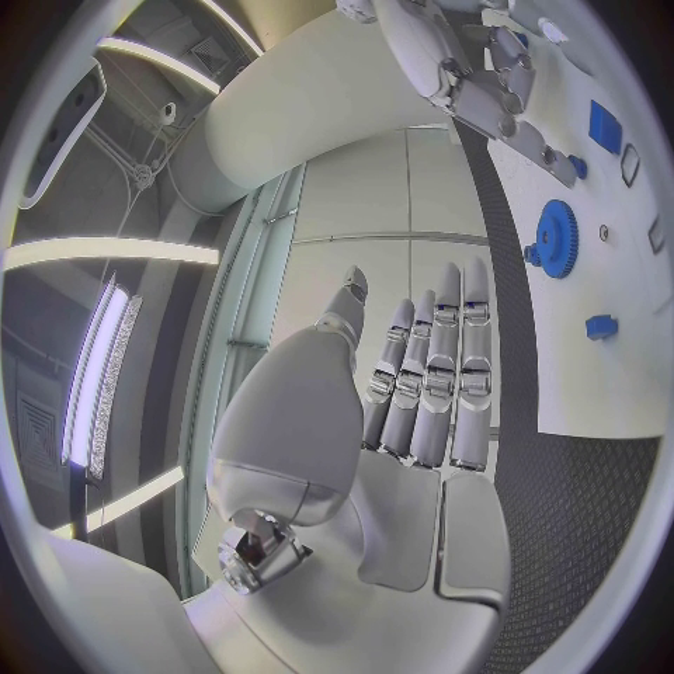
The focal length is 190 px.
> What's the depth to pixel 214,365? In metres, please. Answer in JSON.
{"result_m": 1.68}
> Would you say pixel 291,188 sits under 4 metres away from the camera? Answer in JSON.
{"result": true}
> What distance is pixel 267,136 from the camera at? In metres, please. Answer in JSON.
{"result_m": 1.05}
> Compared with pixel 204,399, is pixel 288,197 farther from the camera? Answer in JSON.
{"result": true}
> depth from camera for pixel 406,221
In metres, please. Answer in JSON.
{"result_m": 1.06}
> Is pixel 193,443 less than 0.6 metres from the camera? Answer in JSON.
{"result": false}
